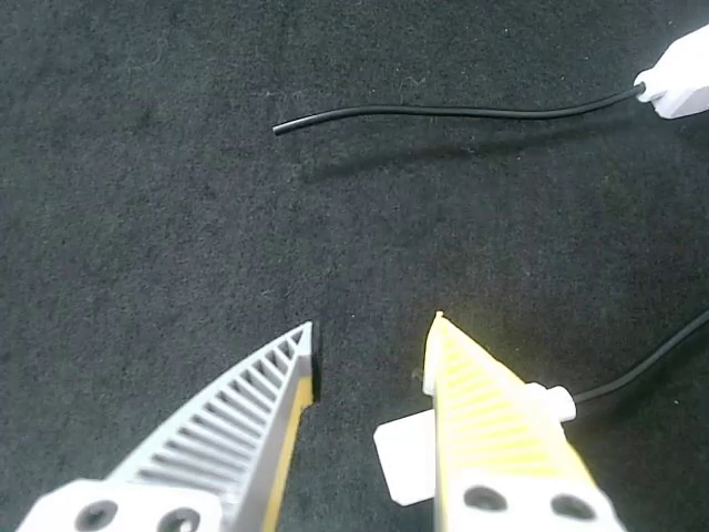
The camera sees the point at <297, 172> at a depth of 190 mm.
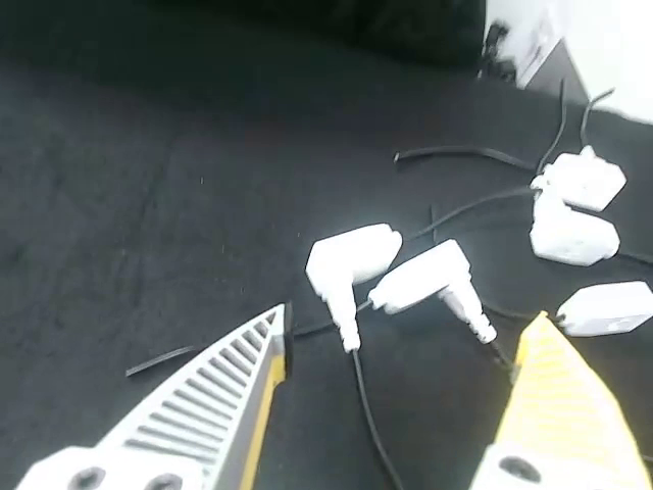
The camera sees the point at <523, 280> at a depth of 300 mm.
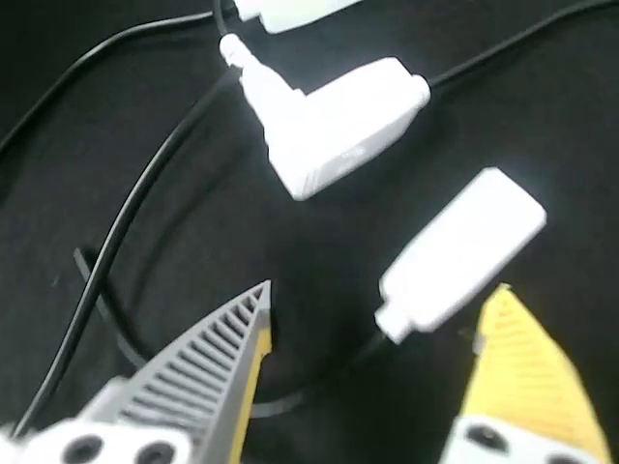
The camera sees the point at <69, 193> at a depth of 148 mm.
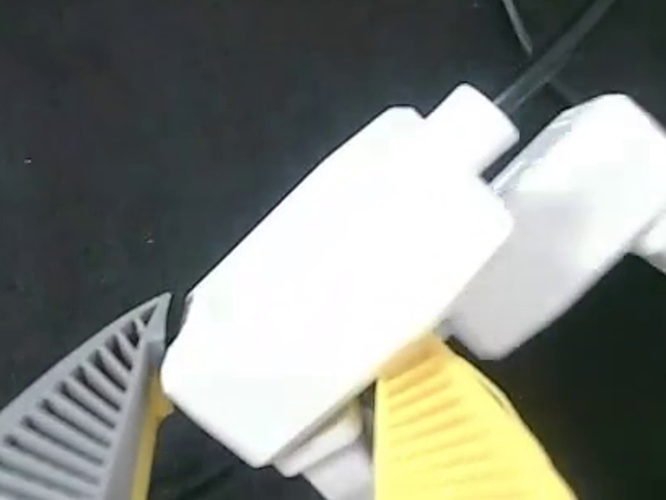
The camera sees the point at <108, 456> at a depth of 90 mm.
